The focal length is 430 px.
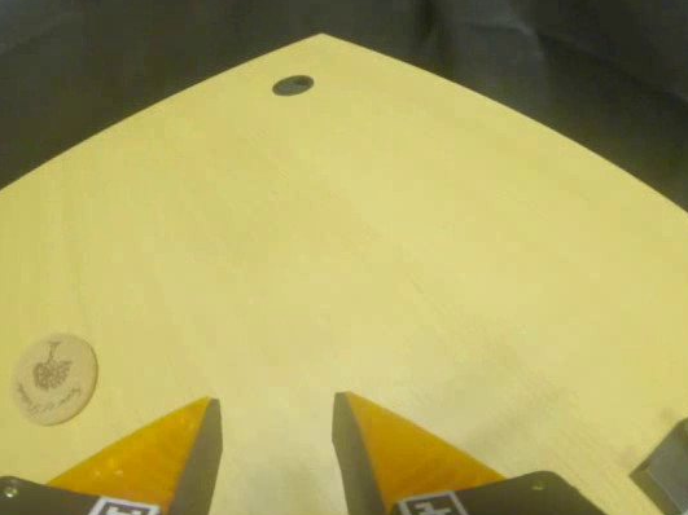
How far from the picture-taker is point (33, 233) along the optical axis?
1.297 feet

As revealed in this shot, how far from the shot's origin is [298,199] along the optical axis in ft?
1.22

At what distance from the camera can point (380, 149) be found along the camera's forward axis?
0.40 metres

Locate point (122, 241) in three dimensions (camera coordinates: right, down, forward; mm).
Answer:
(-217, -15, 368)

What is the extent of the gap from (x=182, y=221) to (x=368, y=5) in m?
0.58

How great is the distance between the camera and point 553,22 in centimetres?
48.8

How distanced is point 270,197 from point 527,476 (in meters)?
0.34

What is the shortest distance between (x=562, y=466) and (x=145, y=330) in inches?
12.46

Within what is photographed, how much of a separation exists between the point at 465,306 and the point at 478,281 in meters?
0.03

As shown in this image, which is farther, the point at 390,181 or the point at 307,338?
the point at 390,181

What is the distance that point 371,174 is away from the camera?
378mm

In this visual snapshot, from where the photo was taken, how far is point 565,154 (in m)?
0.35

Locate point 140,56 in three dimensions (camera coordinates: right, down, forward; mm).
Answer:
(-300, -348, 508)

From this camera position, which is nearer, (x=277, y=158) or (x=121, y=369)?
(x=121, y=369)

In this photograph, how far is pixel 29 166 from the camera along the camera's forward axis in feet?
1.70

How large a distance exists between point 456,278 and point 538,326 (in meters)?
0.07

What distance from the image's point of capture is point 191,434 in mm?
115

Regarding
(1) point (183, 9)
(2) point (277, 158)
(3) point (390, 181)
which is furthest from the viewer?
(1) point (183, 9)

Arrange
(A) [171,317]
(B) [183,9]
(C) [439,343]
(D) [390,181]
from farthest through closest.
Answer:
(B) [183,9]
(D) [390,181]
(A) [171,317]
(C) [439,343]

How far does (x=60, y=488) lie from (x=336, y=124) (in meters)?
0.44

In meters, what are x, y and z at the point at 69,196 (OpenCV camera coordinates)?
(-0.343, -0.083, 0.435)

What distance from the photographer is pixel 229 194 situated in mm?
389
